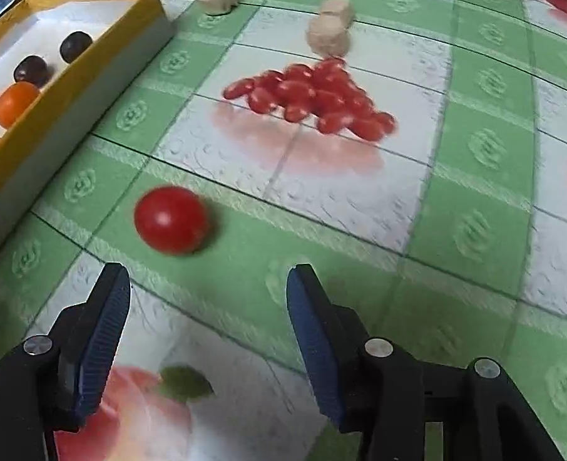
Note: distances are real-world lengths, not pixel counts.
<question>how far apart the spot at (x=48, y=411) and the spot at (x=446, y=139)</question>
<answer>19 centimeters</answer>
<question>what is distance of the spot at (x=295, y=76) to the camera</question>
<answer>20 centimeters</answer>
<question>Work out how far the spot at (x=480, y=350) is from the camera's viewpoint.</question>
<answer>14 centimeters</answer>
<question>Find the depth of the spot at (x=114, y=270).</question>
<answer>11 centimeters</answer>
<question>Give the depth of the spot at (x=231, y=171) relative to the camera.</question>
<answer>18 centimeters</answer>
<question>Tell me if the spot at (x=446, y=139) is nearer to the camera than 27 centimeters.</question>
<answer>yep</answer>
